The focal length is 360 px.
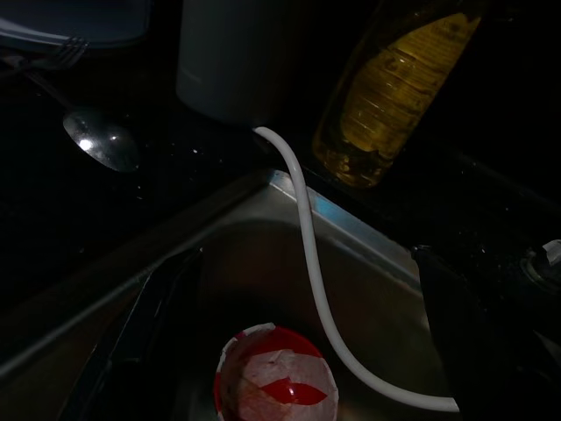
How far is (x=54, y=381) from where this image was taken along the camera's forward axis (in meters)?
0.186

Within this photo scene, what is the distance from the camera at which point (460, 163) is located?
0.348 meters

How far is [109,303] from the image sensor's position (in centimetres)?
20.3

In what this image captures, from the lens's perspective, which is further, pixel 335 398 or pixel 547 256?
pixel 335 398

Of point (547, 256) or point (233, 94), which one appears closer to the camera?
point (547, 256)

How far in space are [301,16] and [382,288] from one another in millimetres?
240

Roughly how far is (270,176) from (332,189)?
0.195 feet

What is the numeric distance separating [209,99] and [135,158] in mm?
100

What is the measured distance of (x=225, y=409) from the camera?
312 mm

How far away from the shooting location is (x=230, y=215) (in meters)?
0.289

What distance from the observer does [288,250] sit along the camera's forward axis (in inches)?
12.25

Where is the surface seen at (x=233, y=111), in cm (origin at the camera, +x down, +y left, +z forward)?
(-8.2, 4.3, 32.0)

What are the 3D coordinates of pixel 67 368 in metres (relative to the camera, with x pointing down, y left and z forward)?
(0.090, 0.116, 0.189)

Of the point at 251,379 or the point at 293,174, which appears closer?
the point at 293,174

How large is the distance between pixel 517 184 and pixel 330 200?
0.178m

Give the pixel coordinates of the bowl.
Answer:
(276, 386)

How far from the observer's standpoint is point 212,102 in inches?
12.42

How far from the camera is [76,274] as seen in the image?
7.27 inches
